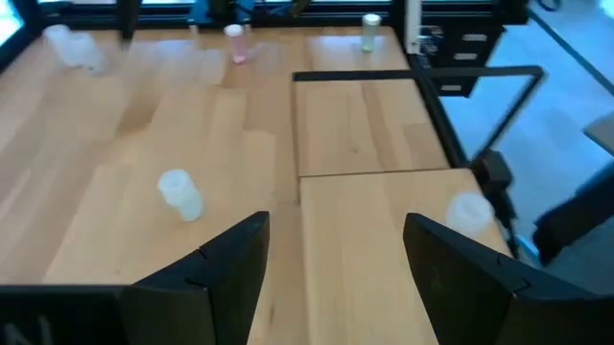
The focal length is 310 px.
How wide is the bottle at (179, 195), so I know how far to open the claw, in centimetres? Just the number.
3.3

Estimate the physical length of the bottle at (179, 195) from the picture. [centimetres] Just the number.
6.7

